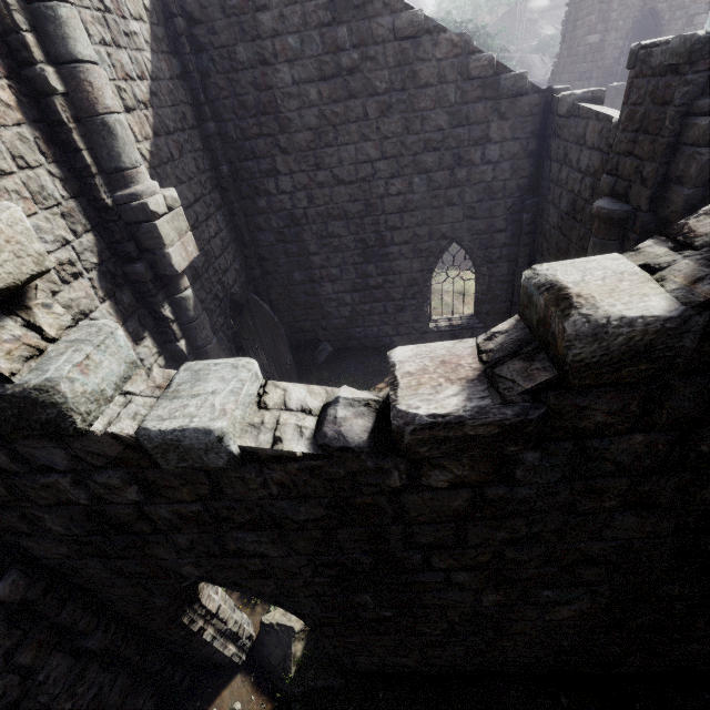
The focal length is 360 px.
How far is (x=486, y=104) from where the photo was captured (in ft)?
29.1

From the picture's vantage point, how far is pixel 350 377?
11148 millimetres

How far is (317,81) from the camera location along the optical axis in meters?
8.73

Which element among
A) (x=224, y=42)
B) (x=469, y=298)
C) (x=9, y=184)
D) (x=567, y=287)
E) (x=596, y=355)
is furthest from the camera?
(x=469, y=298)

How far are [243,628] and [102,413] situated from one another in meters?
5.57

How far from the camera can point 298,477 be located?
277cm

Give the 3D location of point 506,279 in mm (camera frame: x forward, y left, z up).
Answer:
(11500, -4905, 2462)

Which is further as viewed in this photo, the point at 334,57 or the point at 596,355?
the point at 334,57

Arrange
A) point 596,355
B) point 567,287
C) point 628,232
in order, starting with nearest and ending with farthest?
point 596,355 < point 567,287 < point 628,232

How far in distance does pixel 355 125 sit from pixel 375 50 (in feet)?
5.13

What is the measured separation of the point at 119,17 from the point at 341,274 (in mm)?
7353

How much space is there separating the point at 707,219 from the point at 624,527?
2473 mm

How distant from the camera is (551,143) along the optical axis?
884 cm

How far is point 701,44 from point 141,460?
24.6 ft

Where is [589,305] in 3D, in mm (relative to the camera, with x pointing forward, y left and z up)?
(2004, -1324, 279)

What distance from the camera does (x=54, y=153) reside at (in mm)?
5055

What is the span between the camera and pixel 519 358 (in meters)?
2.37

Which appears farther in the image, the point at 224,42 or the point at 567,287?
the point at 224,42

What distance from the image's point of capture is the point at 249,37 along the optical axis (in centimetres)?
834

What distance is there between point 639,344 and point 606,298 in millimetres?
302

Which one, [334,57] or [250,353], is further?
[250,353]

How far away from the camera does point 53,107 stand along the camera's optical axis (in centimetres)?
487

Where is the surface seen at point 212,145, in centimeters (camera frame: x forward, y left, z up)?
(941, 378, 555)
